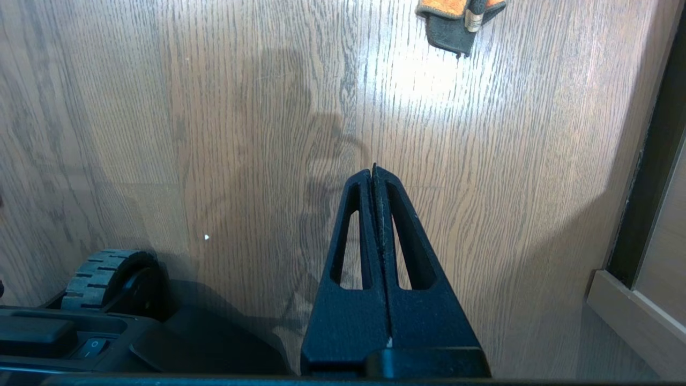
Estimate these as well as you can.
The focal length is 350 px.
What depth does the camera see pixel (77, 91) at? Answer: 46.6 cm
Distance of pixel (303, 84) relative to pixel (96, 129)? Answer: 30.1 cm
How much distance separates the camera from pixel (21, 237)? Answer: 54.0 cm
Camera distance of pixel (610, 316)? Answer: 47.0 cm
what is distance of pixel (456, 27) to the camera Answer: 40.1 cm
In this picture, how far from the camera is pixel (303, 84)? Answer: 44.9 cm
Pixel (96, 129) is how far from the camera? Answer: 48.1 cm
